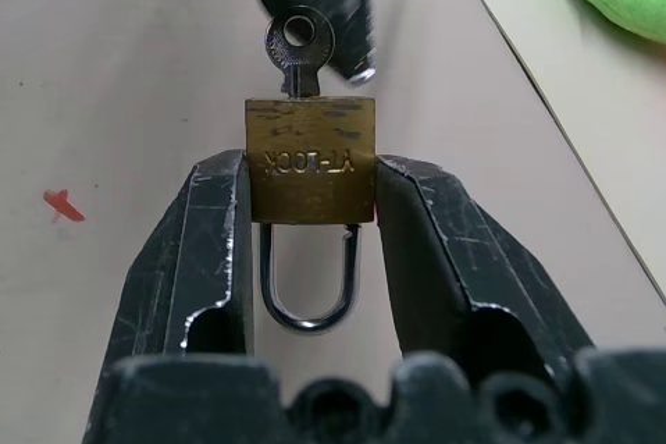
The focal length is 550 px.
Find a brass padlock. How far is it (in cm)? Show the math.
Position in the image: (307, 174)
Endpoints: (309, 98), (313, 224)
Apparent span = sqrt((313 - 309)^2 + (224 - 98)^2) = 126 px
True span ≈ 2.5 cm
Depth = focal length * true span / apparent span = 550 * 2.5 / 126 = 10.9 cm
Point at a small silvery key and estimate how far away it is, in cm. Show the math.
Position in the image: (296, 50)
Endpoints: (267, 53), (331, 53)
Apparent span = 331 - 267 = 64 px
True span ≈ 1.4 cm
Depth = focal length * true span / apparent span = 550 * 1.4 / 64 = 12.0 cm
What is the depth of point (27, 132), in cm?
19.3
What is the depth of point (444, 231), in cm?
7.1
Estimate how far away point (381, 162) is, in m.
0.10
